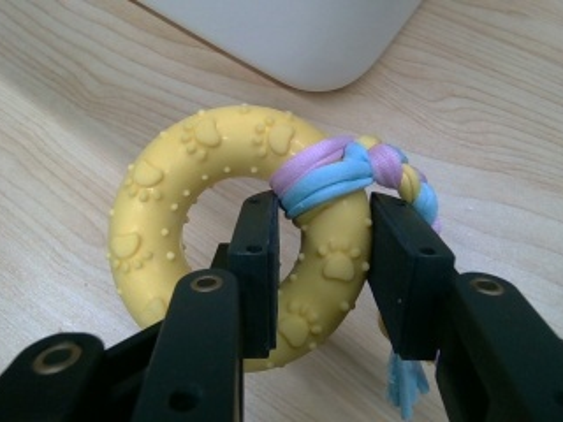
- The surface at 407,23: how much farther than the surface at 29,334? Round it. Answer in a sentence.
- The surface at 407,23 sits 4cm further back.
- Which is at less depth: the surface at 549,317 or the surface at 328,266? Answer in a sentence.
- The surface at 328,266 is nearer the lens.
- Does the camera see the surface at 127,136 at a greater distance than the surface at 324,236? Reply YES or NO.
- YES.
